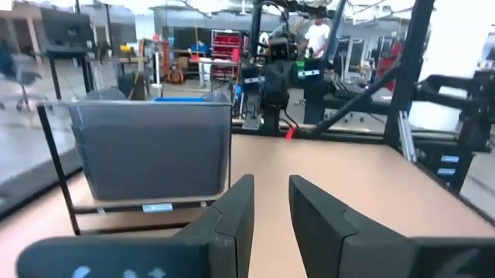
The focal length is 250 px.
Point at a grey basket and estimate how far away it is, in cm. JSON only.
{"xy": [153, 145], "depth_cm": 30.7}
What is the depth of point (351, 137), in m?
0.786
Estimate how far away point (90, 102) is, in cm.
27.4
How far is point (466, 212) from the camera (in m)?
0.461
